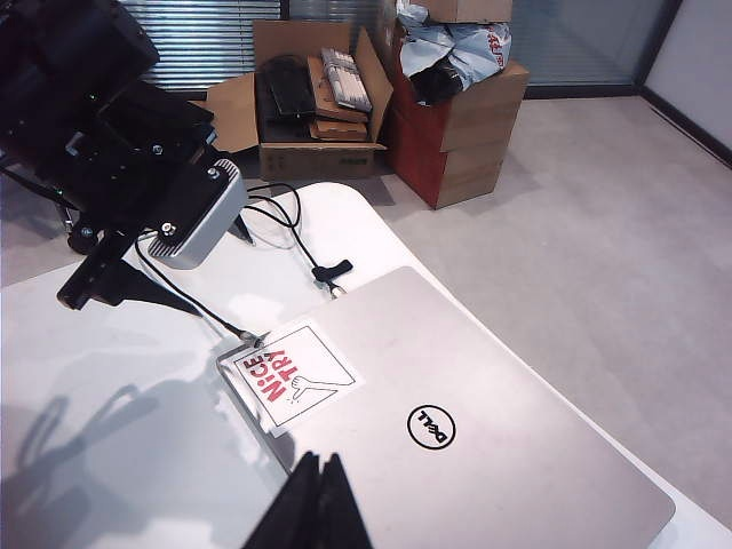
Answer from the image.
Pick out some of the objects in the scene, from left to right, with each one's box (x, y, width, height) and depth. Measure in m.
- open cardboard box: [199, 21, 193, 159]; 2.039 m
- silver Dell laptop: [265, 268, 410, 281]; 0.423 m
- brown cardboard box: [310, 118, 58, 24]; 1.824 m
- brown cardboard box: [385, 45, 145, 163]; 1.703 m
- white plastic bag: [397, 0, 114, 104]; 1.483 m

